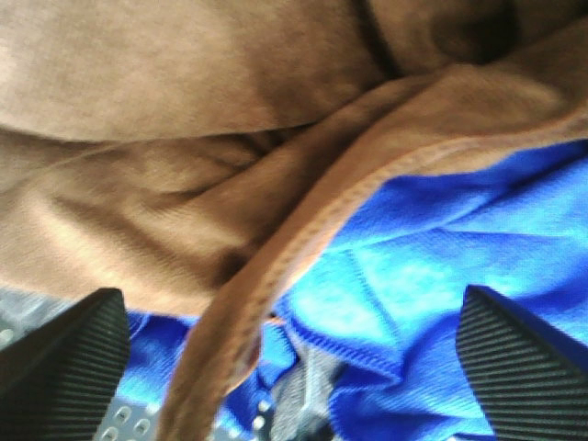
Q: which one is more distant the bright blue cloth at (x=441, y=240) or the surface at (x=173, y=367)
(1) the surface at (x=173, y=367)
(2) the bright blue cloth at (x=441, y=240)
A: 1
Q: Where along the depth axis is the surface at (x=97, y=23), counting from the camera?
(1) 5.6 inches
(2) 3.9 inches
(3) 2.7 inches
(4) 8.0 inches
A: 2
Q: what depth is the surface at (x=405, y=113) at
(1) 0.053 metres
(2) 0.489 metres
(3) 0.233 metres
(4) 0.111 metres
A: 4
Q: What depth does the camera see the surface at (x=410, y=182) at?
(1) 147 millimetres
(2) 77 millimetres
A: 1
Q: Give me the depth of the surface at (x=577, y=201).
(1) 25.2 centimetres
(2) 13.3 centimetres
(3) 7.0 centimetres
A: 2
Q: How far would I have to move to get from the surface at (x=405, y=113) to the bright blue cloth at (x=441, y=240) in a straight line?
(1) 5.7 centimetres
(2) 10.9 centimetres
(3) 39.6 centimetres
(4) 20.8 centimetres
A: 1
